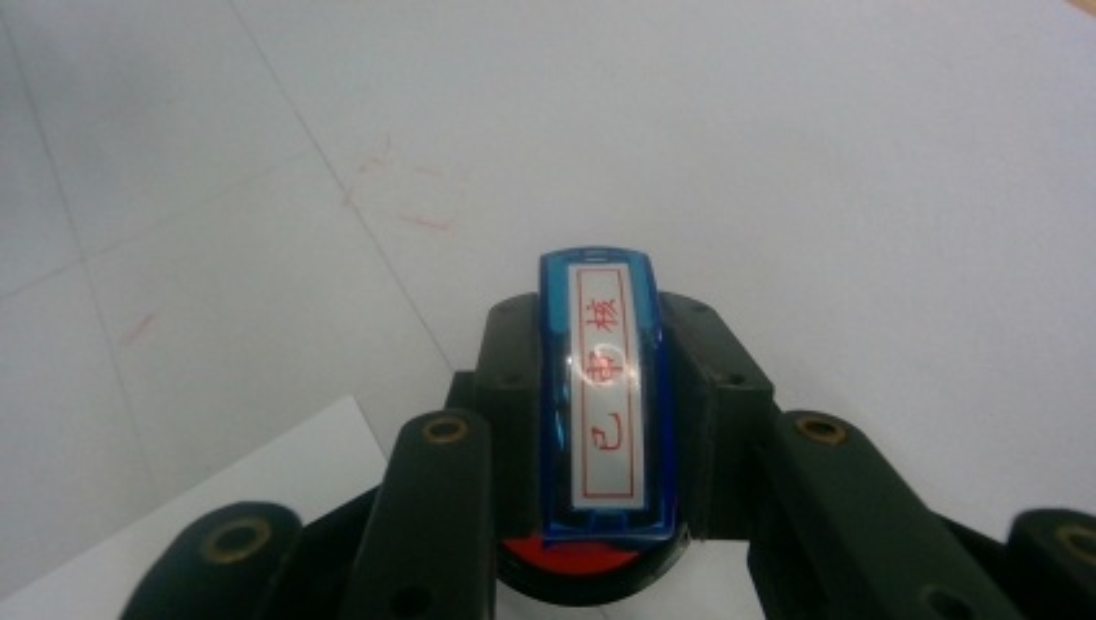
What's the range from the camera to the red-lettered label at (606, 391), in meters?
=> Estimated at 0.082 meters.
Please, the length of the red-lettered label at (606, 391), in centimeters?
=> It's about 3.7 centimeters long.
